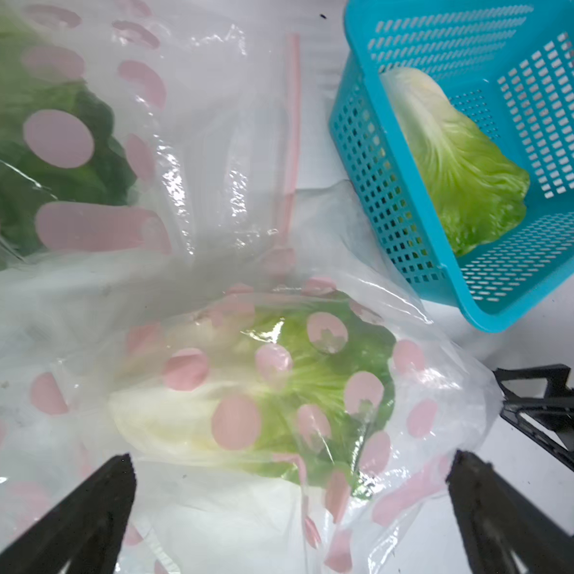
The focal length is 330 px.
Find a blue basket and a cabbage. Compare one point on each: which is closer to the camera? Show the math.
Blue basket: pixel (511, 57), depth ~ 42.6 cm
Cabbage: pixel (476, 184), depth ~ 27.9 cm
Comparison: 27.9 < 42.6
Answer: cabbage
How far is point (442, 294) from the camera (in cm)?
26.8
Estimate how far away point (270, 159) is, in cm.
30.7
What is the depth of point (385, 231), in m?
0.31
